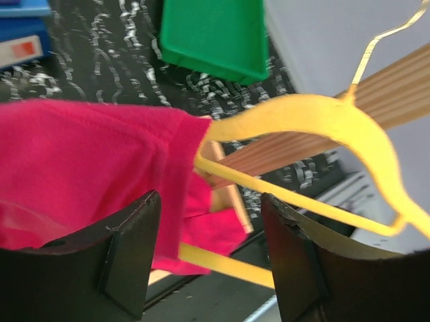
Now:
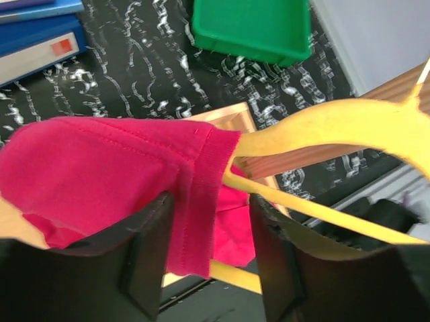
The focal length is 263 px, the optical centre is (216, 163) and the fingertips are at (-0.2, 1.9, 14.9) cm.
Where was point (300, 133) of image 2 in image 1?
[263, 122]
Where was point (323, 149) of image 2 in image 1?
[280, 156]
